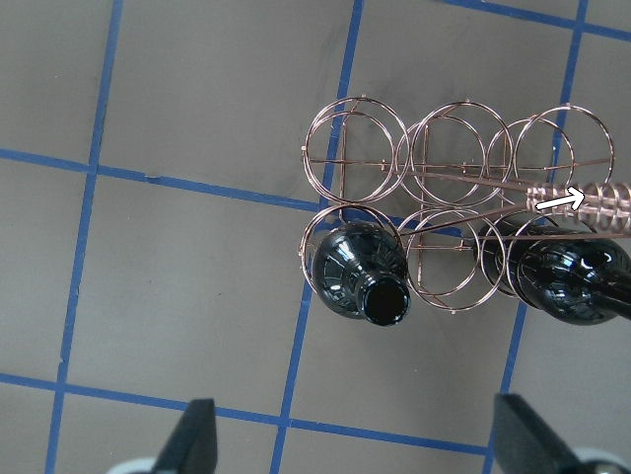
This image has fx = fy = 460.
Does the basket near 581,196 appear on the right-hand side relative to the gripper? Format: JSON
{"estimate": true}
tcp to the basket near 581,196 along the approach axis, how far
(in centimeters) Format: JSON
{"estimate_cm": 2.1}
